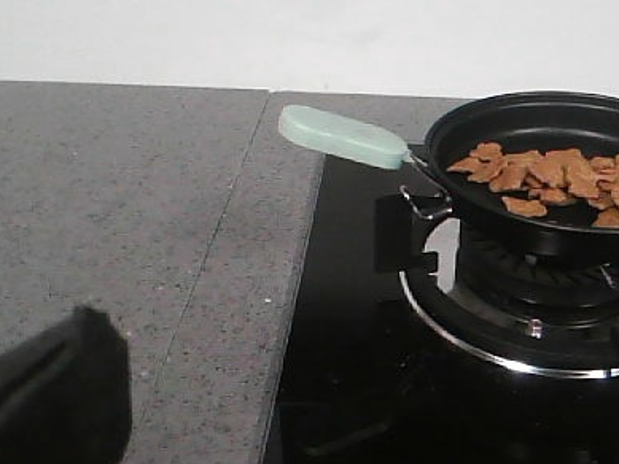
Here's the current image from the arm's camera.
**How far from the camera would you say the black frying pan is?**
0.488 metres

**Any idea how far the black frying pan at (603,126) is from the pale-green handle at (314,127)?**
0.203 metres

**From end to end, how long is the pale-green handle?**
0.065 metres

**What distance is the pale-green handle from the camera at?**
0.368 metres

